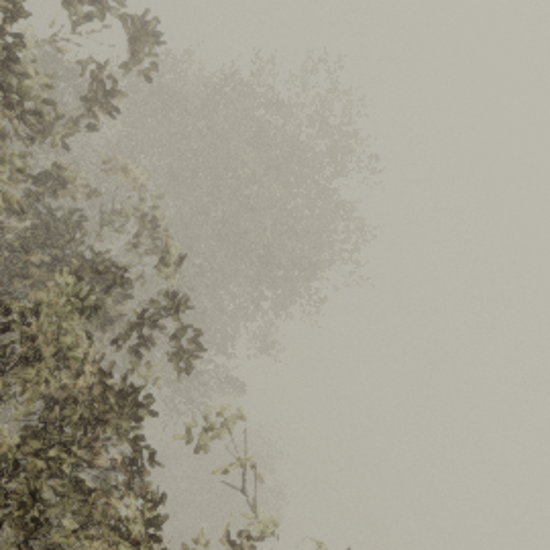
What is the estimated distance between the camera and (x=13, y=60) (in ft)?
21.0

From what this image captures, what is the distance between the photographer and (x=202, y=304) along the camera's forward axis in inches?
965

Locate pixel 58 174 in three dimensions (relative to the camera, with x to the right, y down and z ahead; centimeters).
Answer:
(-294, -138, 901)

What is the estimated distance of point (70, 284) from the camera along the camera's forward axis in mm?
6098

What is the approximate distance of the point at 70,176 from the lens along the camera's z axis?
9.14 meters

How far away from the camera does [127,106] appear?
2191 centimetres

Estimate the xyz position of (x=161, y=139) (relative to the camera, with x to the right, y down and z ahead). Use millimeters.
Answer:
(-3865, -4669, 22517)

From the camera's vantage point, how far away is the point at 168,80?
74.2 ft

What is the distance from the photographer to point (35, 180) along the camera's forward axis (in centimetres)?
906

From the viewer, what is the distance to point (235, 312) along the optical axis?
25023 mm
